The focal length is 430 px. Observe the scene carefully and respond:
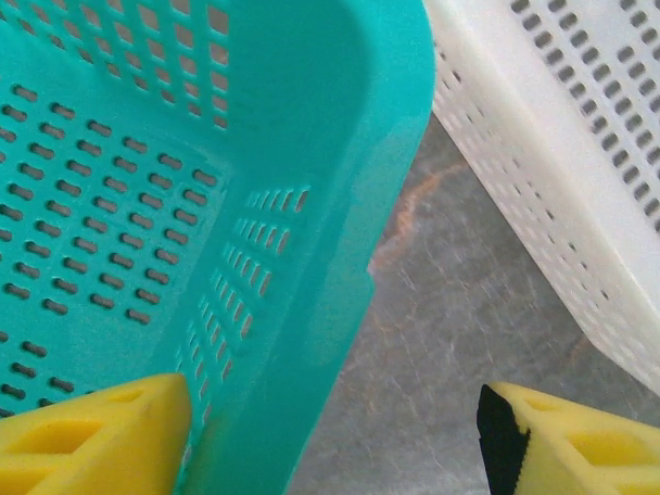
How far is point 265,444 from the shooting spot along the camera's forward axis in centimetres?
7.3

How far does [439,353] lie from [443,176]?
8.1cm

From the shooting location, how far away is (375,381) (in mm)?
191

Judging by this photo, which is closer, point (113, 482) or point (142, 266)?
point (113, 482)

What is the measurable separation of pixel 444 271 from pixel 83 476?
163 millimetres

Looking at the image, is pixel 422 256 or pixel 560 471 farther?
pixel 422 256

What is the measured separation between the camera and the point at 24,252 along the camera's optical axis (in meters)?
0.164

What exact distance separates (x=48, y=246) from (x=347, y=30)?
0.146 meters

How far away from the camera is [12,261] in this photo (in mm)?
163

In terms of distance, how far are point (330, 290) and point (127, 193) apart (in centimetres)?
12.8

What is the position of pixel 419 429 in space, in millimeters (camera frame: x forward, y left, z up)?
(194, -41, -83)

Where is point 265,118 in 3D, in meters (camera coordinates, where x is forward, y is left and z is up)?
(0.144, 0.022, 0.043)

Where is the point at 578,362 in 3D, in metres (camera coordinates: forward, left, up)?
(0.205, -0.120, -0.055)

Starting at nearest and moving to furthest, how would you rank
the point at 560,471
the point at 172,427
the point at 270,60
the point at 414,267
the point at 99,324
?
the point at 560,471 → the point at 172,427 → the point at 270,60 → the point at 99,324 → the point at 414,267

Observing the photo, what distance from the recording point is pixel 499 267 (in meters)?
0.199

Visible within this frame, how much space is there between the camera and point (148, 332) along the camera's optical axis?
16.9 cm

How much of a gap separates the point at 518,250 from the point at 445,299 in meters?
0.042

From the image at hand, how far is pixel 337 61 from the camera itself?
94 millimetres

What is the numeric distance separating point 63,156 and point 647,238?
7.94 inches

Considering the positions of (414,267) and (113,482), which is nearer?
(113,482)

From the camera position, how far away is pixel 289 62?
0.109 m

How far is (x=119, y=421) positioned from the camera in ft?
0.234

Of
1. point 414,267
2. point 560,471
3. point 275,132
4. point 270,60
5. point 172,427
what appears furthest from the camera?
point 414,267
